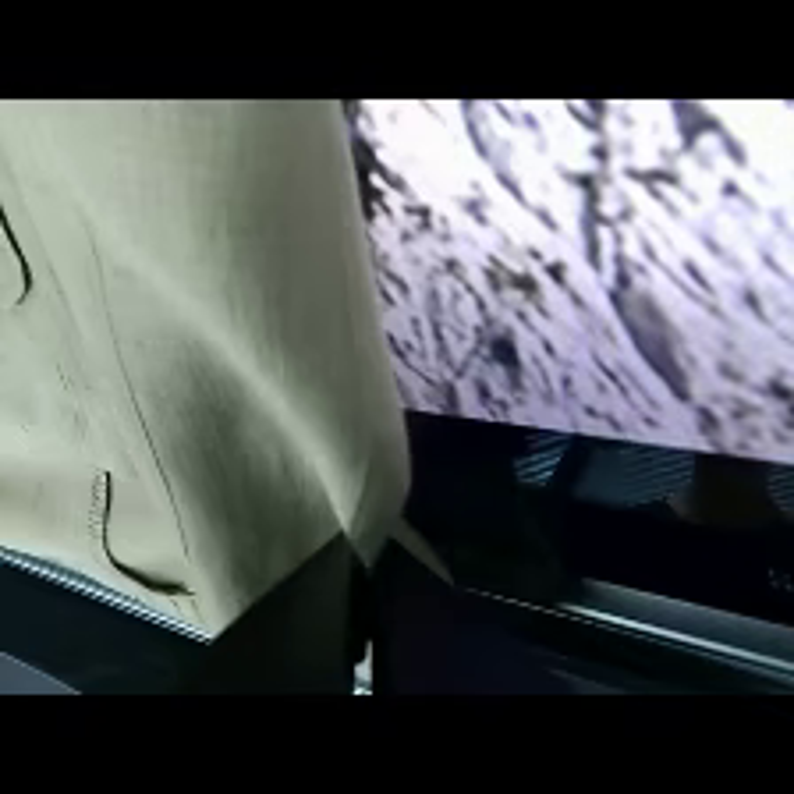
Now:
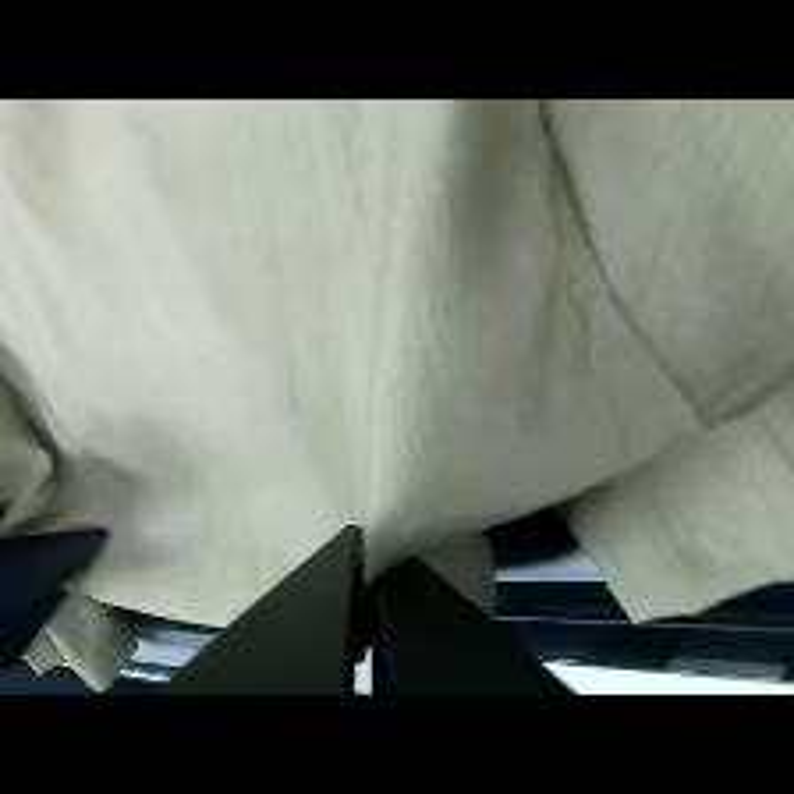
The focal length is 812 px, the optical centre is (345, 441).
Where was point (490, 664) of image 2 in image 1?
on the gripper
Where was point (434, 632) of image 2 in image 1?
on the gripper
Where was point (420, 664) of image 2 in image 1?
on the gripper
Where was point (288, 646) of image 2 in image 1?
on the gripper
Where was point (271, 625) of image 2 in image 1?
on the gripper
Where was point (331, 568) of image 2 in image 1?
on the gripper
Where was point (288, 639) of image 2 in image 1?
on the gripper
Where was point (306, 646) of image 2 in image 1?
on the gripper
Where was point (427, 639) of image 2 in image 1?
on the gripper
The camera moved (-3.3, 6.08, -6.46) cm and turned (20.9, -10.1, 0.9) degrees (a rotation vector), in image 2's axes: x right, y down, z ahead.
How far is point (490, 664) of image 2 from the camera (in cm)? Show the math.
Same point in image 1: it moves with the camera, so can't triangulate
Depth by eye ≈ 10.5 cm
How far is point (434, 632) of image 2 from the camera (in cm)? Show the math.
Same point in image 1: it moves with the camera, so can't triangulate
Depth by eye ≈ 11.4 cm
